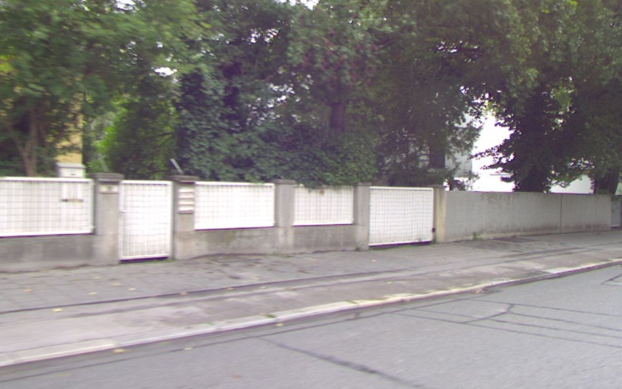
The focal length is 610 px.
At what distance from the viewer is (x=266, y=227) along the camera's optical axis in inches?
508

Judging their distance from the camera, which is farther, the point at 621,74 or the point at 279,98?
the point at 621,74

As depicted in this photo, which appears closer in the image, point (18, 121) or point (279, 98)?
point (18, 121)

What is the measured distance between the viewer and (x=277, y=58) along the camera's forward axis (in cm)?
1348

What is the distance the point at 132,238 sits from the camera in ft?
35.5

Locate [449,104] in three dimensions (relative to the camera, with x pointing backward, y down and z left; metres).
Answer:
(-20.95, -2.92, -4.59)

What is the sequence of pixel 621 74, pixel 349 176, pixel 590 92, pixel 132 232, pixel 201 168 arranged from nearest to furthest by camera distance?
pixel 132 232 → pixel 201 168 → pixel 349 176 → pixel 621 74 → pixel 590 92

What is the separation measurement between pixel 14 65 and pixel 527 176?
2147cm

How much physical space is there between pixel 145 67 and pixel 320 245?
589 cm

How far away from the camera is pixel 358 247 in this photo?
14.9 meters

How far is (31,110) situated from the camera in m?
10.4

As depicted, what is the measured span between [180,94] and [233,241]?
3050mm

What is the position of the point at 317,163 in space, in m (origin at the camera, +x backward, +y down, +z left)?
(-14.26, -0.69, -0.12)

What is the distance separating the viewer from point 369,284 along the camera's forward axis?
34.3ft

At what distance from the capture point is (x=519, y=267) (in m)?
13.7

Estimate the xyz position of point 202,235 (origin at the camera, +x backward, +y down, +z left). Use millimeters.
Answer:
(-11691, 752, 2107)

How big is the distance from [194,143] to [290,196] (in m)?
2.47

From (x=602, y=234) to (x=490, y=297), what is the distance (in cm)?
1438

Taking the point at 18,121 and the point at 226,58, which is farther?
the point at 226,58

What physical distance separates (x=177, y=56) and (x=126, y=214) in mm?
2867

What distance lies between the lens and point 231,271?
1031 centimetres

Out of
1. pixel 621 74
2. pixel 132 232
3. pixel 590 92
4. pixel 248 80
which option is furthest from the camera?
pixel 590 92

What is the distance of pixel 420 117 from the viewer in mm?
18493
